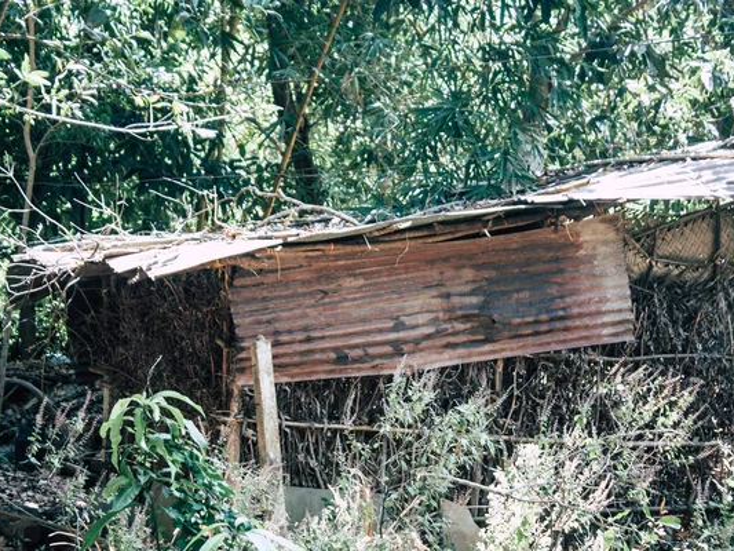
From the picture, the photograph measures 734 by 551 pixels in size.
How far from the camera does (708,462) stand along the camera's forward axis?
44.5ft

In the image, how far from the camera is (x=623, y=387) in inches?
491

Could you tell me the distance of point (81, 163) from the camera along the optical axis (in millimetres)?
19908

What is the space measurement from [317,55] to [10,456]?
4.84m

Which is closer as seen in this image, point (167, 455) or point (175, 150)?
point (167, 455)

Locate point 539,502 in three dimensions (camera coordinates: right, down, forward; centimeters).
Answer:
(79, 104, 910)

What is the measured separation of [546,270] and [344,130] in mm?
9046

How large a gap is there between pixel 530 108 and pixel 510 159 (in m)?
1.90

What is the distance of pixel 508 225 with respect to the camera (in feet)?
40.3

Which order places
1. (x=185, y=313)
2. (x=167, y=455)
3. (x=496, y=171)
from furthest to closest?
(x=496, y=171), (x=185, y=313), (x=167, y=455)

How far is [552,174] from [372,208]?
162 centimetres

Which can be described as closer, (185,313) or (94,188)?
(185,313)

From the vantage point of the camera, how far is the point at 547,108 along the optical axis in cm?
1833

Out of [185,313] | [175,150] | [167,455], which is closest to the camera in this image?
[167,455]

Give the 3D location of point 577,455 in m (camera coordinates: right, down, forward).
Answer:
(1.12, 0.96, 10.58)

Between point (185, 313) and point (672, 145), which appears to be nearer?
point (185, 313)

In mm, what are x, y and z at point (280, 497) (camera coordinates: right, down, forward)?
(-411, 1054, 9424)

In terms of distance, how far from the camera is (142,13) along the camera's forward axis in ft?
61.2

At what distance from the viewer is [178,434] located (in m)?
6.53

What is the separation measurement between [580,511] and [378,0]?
8169 mm

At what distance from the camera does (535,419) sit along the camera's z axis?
12884 mm

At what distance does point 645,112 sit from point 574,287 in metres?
7.97

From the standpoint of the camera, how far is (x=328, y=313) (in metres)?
12.2
